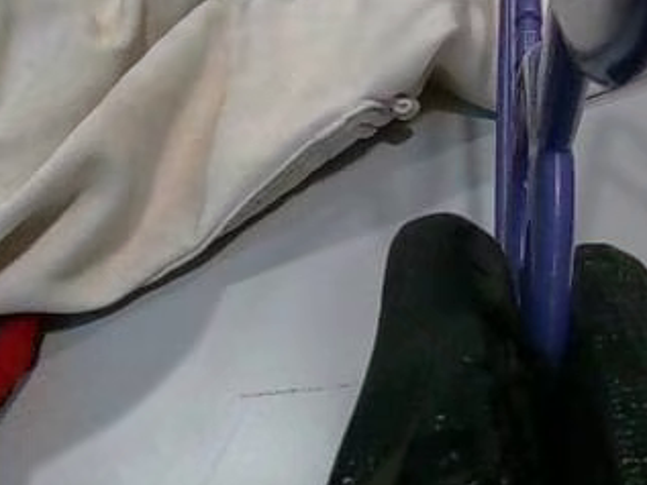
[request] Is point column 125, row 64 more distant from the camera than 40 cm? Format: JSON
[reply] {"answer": false}
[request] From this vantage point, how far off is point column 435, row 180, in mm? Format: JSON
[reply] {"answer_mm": 229}
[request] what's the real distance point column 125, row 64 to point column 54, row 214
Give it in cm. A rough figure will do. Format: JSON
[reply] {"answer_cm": 6}
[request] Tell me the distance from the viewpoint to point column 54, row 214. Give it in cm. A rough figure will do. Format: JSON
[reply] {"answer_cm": 22}
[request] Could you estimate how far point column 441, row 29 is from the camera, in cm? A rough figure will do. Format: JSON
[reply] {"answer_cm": 25}
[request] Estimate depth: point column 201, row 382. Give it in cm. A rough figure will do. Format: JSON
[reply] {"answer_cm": 20}
